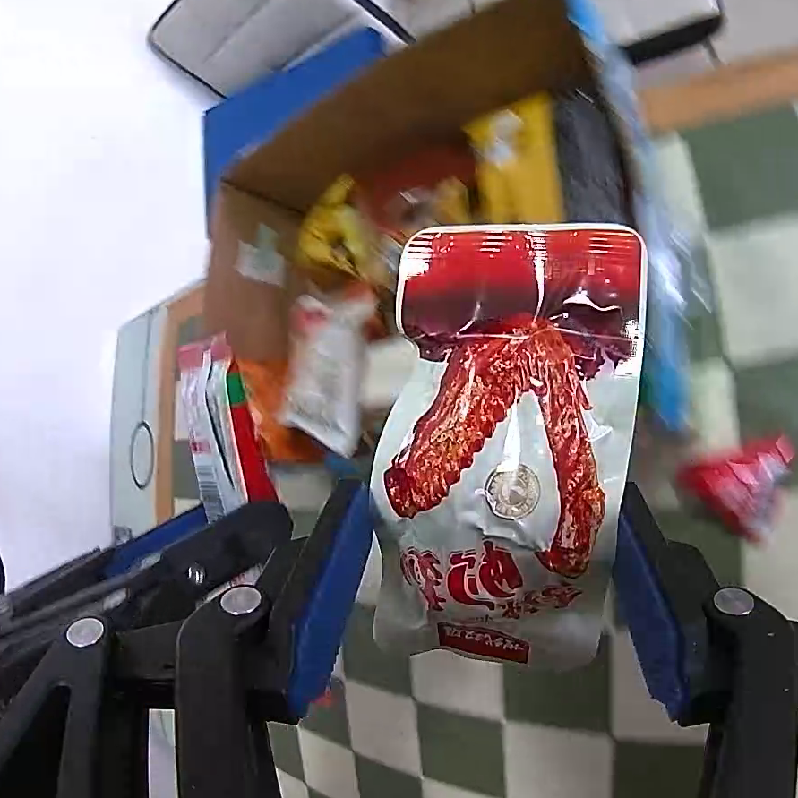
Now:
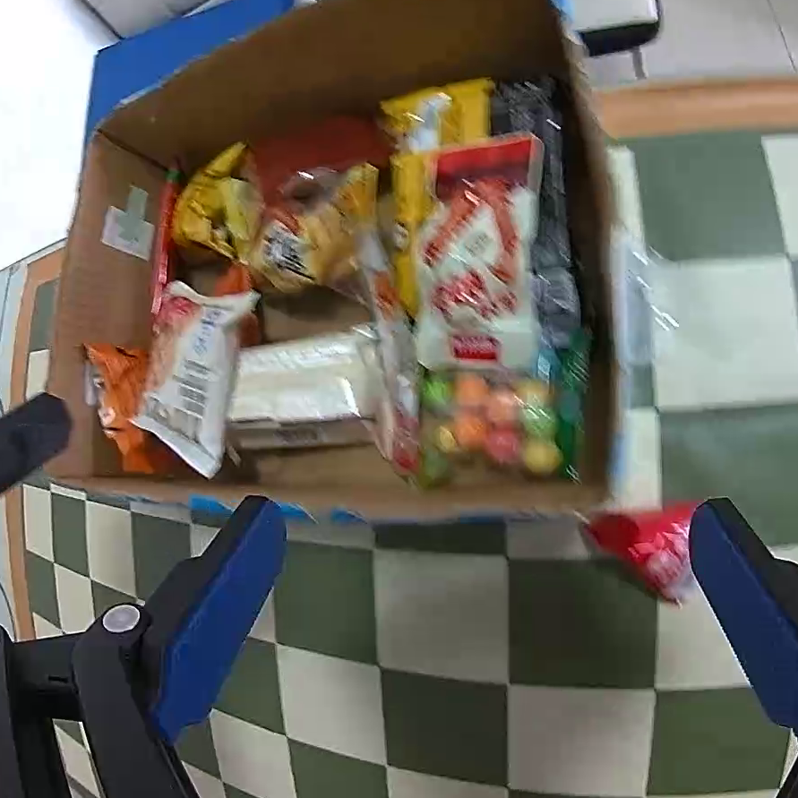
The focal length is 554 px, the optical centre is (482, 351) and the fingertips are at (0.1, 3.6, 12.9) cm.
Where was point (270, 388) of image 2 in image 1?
[394, 375]
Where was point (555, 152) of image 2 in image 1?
[607, 150]
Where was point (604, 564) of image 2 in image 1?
[692, 509]
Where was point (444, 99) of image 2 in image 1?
[512, 117]
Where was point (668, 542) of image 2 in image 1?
[748, 482]
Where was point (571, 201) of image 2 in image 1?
[626, 190]
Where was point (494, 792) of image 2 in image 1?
[600, 742]
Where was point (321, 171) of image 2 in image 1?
[418, 191]
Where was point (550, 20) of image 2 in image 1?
[577, 41]
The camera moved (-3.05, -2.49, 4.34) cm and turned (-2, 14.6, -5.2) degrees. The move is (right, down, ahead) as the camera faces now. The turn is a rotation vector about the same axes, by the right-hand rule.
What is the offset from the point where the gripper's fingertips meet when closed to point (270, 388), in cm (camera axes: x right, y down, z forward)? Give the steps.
Match in image 1: (394, 375)
Lens distortion: small
With the camera's turn undone = (394, 375) rotated by (2, -14.6, 5.2) degrees = (239, 341)
Disparity in y = 341 - 388 = -47 px
Pixels from centre = 341 - 351 = -10 px
Depth = (focal length * move down - pixels from centre * move ahead) / disparity = (554 * (-2.49) - (-10) * 4.34) / (-47) = (-1379.46 - (-43.4)) / (-47) = -1336.06 / (-47) = 28.4 cm
Right of the camera ~ -11.6 cm
Down from the camera ~ 2.0 cm
Offset = (right, down, depth) - fingertips = (-11.6, 2.0, 28.4) - (0.1, 3.6, 12.9) = (-11.7, -1.6, 15.5) cm
Between the fingers? no
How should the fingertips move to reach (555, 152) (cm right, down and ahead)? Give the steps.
Match in image 1: (607, 150)
Lens distortion: too large to triangulate
Depth by eye ~ 26.5 cm
Right of the camera ~ 3.7 cm
Down from the camera ~ -10.0 cm
Offset = (right, down, depth) - fingertips = (3.7, -10.0, 26.5) - (0.1, 3.6, 12.9) = (3.6, -13.6, 13.6) cm
Between the fingers? no
